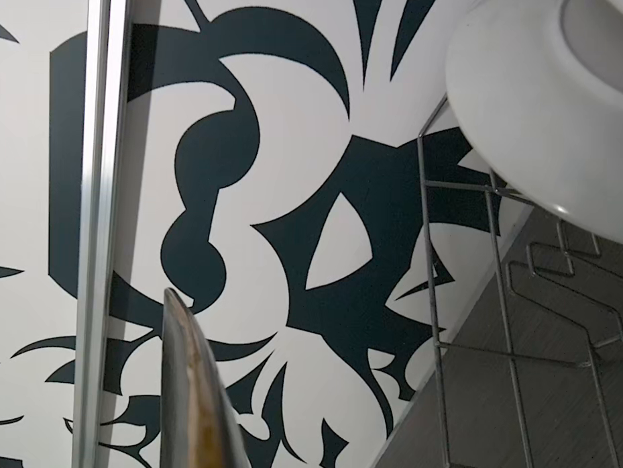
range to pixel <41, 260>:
47.0 cm
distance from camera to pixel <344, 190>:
48.0 cm
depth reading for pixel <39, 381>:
54.9 cm
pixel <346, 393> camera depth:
60.7 cm
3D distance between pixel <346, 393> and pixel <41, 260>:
41.2 cm
